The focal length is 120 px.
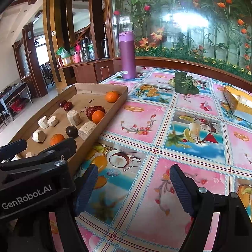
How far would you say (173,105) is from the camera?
0.299 metres

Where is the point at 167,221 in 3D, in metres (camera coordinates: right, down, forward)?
(0.049, 0.116, 0.104)

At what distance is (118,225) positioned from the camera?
10.7 centimetres

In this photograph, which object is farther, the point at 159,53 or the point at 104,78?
the point at 104,78

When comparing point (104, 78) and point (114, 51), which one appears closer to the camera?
point (114, 51)

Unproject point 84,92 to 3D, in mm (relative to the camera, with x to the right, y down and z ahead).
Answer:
(-147, -117, 387)

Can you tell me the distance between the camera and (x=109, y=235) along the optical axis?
9.7 cm

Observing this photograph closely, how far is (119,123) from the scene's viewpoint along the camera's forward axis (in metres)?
0.261

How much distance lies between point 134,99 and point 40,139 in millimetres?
271

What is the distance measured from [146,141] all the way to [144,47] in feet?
4.317

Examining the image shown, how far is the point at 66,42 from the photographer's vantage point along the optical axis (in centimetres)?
150.6

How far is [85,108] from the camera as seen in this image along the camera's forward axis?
1.011 feet

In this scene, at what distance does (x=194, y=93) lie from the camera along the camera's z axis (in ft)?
1.146

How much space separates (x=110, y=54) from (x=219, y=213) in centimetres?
162.7

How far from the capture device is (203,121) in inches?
9.34

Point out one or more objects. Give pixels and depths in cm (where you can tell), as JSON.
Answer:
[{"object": "desk", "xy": [13, 91]}, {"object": "patterned tablecloth", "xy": [193, 124], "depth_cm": 23.3}, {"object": "tray", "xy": [104, 124], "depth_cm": 23.5}]

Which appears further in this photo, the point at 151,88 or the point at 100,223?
the point at 151,88

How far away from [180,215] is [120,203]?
0.080m
